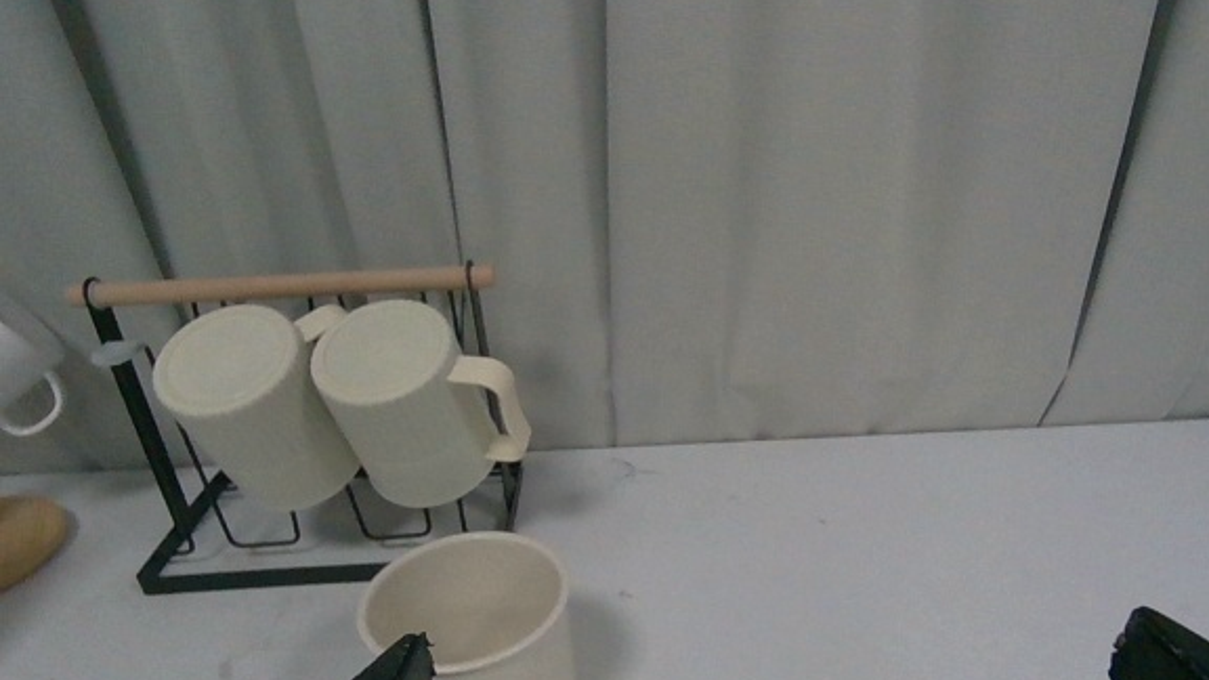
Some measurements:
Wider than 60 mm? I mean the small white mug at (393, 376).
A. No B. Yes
B
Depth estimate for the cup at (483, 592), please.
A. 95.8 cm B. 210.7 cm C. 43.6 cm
C
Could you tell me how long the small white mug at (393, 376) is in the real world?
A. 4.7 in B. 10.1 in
A
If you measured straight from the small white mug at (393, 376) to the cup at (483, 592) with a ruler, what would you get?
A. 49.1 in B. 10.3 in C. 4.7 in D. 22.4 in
C
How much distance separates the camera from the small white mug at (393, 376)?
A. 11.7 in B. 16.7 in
B
